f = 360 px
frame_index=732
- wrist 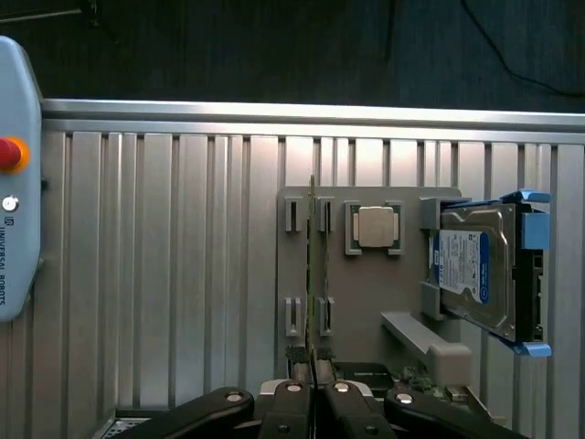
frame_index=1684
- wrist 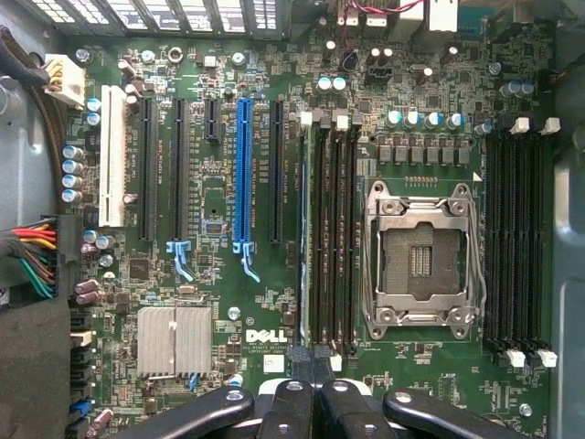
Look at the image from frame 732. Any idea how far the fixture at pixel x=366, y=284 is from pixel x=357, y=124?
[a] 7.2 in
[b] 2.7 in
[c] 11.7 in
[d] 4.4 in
a
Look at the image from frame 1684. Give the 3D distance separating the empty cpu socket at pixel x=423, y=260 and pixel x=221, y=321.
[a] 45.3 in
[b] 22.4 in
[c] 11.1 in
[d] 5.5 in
d
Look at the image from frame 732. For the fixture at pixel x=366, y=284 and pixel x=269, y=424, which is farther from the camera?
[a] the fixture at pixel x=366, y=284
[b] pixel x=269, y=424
a
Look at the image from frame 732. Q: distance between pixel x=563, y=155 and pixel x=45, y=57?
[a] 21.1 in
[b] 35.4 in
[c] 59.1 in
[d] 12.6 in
c
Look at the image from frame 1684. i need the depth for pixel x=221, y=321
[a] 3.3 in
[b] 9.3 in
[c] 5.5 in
b
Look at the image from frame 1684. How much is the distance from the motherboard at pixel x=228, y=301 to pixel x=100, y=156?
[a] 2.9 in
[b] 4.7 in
b
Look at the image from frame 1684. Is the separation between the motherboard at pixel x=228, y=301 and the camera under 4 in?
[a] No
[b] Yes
a
